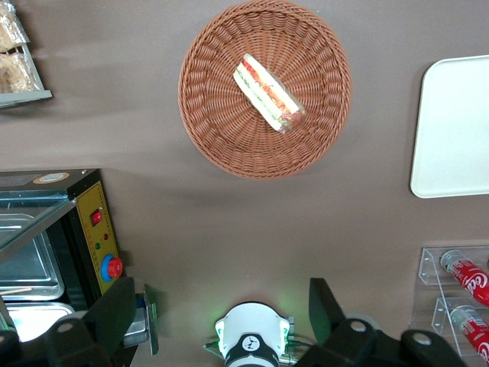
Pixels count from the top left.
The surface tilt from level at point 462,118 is 0 deg.
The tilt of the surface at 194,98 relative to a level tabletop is 58 deg.
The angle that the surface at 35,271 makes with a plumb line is 87 deg.
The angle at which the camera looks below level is 69 deg.
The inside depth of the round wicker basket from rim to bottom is 4.8 cm.
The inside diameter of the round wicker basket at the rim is 27.3 cm.
